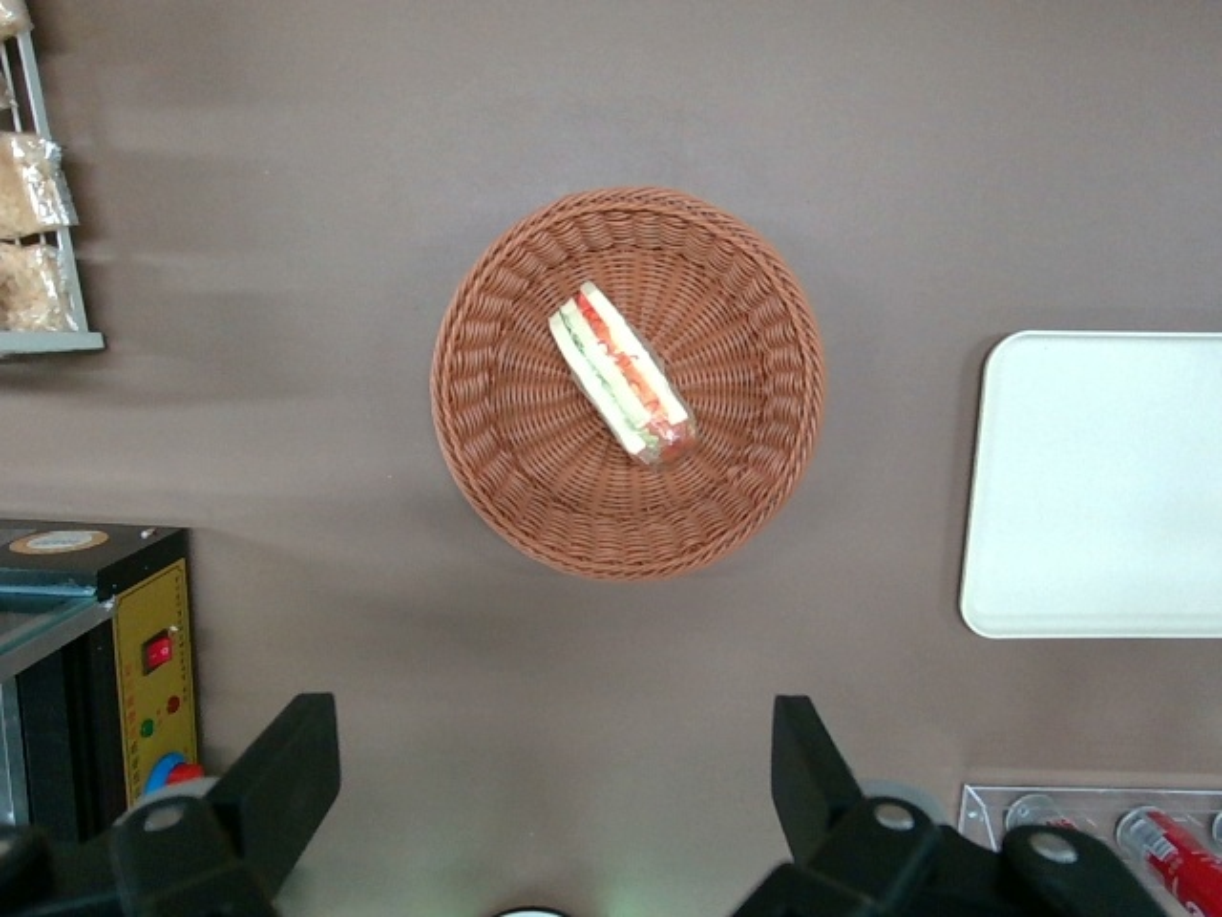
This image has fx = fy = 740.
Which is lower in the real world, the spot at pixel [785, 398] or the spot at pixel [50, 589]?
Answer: spot at pixel [785, 398]
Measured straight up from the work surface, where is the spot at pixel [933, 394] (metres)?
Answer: 0.000
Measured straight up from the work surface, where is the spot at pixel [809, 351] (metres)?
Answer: 0.060
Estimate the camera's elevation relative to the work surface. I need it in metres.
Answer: 0.611
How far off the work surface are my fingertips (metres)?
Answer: 0.460
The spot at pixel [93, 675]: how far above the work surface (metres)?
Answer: 0.135
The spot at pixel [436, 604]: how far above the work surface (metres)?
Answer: 0.000
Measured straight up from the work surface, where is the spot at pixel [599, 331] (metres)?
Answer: 0.073
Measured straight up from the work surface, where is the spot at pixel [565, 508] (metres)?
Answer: 0.016
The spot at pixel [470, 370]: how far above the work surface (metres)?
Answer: 0.034
